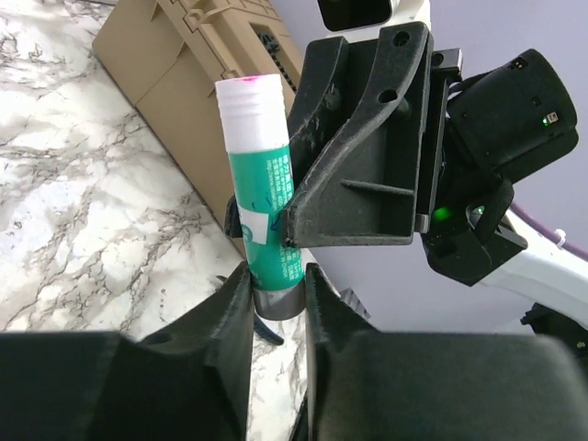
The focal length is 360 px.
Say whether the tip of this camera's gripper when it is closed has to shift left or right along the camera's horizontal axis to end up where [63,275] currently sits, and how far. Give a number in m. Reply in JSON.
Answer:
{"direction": "left", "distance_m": 0.230}

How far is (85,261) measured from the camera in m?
0.386

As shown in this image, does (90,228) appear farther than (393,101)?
Yes

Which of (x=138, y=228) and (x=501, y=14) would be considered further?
(x=501, y=14)

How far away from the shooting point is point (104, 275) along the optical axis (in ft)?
1.298

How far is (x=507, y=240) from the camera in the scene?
0.266 metres

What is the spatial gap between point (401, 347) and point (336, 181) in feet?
0.340

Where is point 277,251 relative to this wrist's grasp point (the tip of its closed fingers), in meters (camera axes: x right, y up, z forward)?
(0.000, 0.010, -0.032)

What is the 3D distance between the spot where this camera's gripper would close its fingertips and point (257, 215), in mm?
43

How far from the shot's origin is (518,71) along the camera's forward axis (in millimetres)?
216

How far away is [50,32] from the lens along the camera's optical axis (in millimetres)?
487

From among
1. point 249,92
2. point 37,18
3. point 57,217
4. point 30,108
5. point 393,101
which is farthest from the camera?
point 37,18

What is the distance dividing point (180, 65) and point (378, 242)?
0.441 m

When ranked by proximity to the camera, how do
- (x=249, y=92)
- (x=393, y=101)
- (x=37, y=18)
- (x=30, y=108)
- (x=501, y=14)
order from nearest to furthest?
(x=249, y=92)
(x=393, y=101)
(x=30, y=108)
(x=37, y=18)
(x=501, y=14)

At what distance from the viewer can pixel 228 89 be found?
3.90 inches

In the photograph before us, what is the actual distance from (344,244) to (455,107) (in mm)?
149

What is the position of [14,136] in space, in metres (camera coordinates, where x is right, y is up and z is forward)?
(-0.305, 0.096, 0.384)

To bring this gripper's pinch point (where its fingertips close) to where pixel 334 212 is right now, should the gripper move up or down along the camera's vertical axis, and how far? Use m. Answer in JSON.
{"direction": "up", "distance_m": 0.023}

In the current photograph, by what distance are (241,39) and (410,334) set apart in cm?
48.8

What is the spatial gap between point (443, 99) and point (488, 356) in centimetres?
17.3

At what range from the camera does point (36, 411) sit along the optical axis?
0.030 m

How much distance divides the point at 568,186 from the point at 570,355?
0.745m

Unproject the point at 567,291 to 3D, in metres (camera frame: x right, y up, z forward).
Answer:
(0.238, -0.059, 0.314)

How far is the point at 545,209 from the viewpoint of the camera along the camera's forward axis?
2.127ft

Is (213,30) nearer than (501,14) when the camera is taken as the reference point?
Yes

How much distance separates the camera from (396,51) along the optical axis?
16.1cm

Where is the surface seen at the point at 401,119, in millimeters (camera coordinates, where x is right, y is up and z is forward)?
(48, 48, 165)
